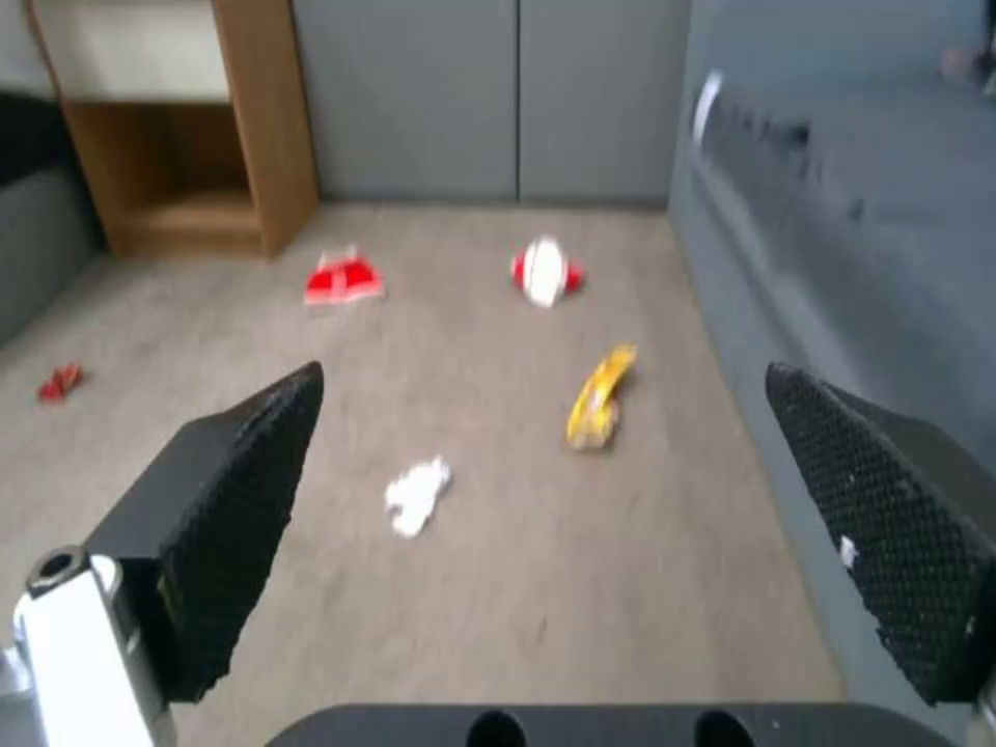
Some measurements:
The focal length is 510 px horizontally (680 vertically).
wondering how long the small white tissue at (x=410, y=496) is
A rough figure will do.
I'd say 11 centimeters.
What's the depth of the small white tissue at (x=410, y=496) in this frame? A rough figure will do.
Roughly 65 centimeters from the viewpoint.
